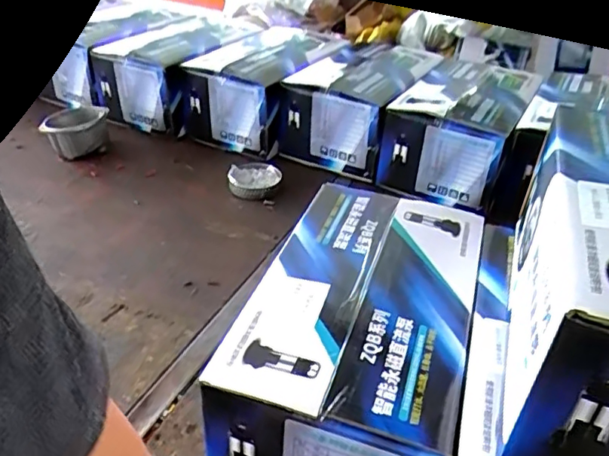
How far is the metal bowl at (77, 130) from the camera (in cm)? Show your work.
Edge pixels: (38, 130), (107, 130)
True size ≈ 15.4 cm
Size in the image = 107 − 38 = 69 px
Focal length ≈ 570 px
Distance = focal length × true size ÷ size in the image = 570 × 15.4 ÷ 69 = 127.2 cm
